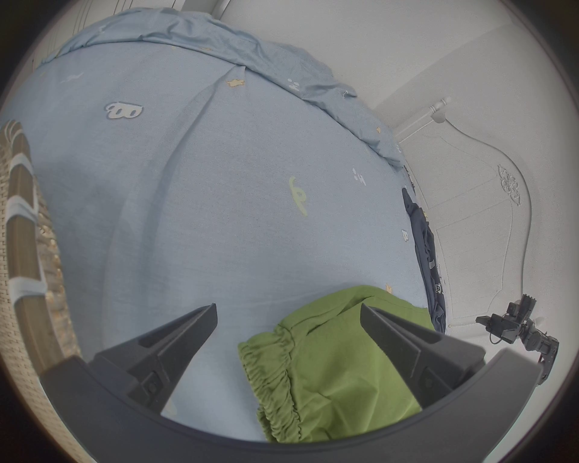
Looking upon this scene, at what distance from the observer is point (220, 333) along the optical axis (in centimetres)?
9.2

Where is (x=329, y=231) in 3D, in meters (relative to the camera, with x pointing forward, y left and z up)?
(0.192, -0.050, 0.000)

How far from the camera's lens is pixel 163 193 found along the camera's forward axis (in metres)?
0.100

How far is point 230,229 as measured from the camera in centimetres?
12.4

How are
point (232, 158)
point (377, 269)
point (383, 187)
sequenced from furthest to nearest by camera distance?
1. point (383, 187)
2. point (377, 269)
3. point (232, 158)

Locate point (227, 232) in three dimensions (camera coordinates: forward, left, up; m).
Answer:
(0.121, 0.050, 0.000)

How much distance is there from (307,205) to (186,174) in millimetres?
131

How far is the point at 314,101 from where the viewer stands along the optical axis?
33.0 centimetres

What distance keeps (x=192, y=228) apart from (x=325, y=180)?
0.631 feet

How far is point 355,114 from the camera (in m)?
0.411

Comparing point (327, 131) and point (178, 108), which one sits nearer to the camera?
point (178, 108)

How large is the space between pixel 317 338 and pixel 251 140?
22.1 cm

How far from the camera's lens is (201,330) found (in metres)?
0.068

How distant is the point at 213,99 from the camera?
0.160 m

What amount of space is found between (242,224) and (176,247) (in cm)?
5.6

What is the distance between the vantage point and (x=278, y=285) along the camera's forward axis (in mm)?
131

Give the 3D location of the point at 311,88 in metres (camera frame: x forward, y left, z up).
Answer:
(0.316, -0.059, 0.375)

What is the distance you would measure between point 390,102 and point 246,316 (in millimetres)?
1836

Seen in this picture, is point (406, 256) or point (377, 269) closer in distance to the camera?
point (377, 269)

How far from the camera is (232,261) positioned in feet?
0.380

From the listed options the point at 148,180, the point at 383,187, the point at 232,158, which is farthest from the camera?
the point at 383,187

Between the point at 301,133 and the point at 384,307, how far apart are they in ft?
1.021

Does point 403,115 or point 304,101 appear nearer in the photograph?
point 304,101
